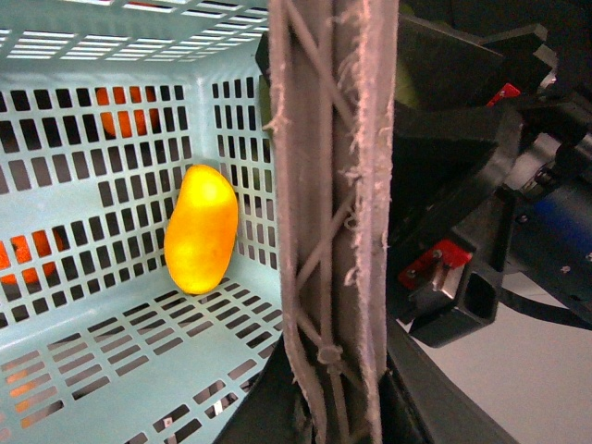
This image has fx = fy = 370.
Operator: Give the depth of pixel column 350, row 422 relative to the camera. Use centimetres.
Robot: The camera is 7.1 cm from pixel column 350, row 422.
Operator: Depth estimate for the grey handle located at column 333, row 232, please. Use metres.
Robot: 0.066 m, roughly.
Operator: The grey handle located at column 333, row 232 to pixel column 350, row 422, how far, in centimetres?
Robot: My estimate is 3.7 cm.
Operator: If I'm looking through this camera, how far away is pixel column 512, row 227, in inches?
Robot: Roughly 4.9 in.
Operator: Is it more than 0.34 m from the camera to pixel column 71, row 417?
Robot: nope
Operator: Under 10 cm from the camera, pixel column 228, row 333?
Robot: nope
